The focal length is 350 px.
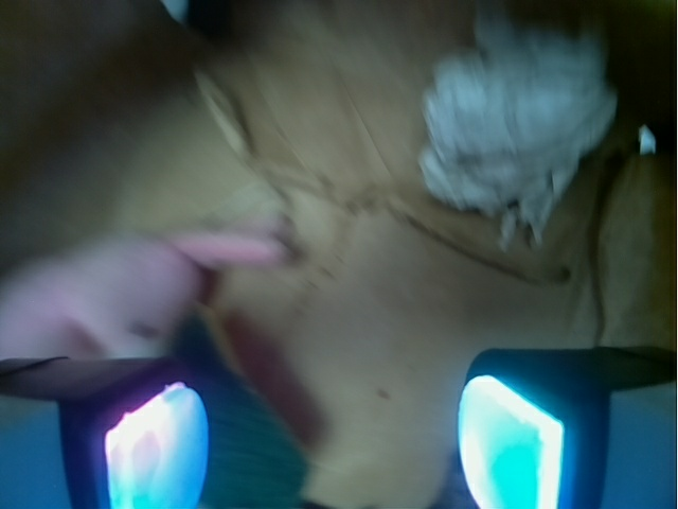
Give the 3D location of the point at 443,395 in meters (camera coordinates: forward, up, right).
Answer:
(0.119, -0.047, 0.042)

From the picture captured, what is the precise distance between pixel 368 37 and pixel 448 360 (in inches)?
4.61

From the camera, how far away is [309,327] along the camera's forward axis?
12.1 cm

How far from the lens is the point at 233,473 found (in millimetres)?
89

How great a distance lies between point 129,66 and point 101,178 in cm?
4.0

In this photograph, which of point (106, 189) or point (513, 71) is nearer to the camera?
point (513, 71)

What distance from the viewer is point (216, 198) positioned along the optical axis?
124 mm

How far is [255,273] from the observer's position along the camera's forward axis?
122 millimetres

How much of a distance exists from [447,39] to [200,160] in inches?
3.86

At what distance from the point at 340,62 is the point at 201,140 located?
5.8 centimetres

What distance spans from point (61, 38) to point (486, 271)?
13.8 cm

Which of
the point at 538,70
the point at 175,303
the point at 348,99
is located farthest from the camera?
the point at 348,99

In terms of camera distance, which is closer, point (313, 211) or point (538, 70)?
point (538, 70)

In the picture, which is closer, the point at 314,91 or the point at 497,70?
the point at 497,70

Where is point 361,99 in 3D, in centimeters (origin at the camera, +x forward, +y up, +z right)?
(12.3, 5.7, 1.4)

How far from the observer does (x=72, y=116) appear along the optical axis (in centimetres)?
10.4

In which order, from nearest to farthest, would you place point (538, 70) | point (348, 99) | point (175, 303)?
point (538, 70)
point (175, 303)
point (348, 99)

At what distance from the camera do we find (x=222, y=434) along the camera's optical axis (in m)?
0.091

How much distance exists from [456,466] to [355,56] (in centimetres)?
14.9

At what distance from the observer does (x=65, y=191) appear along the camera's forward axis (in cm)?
11.3

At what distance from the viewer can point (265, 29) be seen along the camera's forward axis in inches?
4.82

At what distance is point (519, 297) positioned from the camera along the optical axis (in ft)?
0.390

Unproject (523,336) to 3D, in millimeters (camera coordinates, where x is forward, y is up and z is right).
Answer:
(119, -27, 70)
